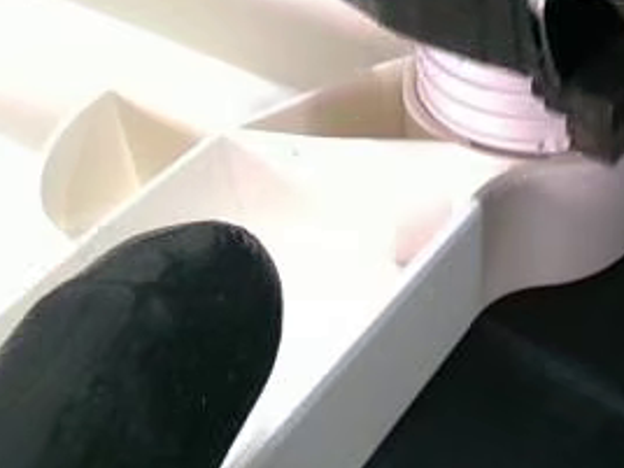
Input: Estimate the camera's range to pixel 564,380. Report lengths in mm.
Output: 181 millimetres
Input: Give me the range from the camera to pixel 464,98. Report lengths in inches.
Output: 6.6 inches
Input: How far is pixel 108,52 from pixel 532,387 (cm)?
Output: 13.5 centimetres
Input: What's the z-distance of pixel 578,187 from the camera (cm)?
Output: 17.6 centimetres
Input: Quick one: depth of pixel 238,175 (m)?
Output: 0.177 metres
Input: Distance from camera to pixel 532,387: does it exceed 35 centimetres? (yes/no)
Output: No
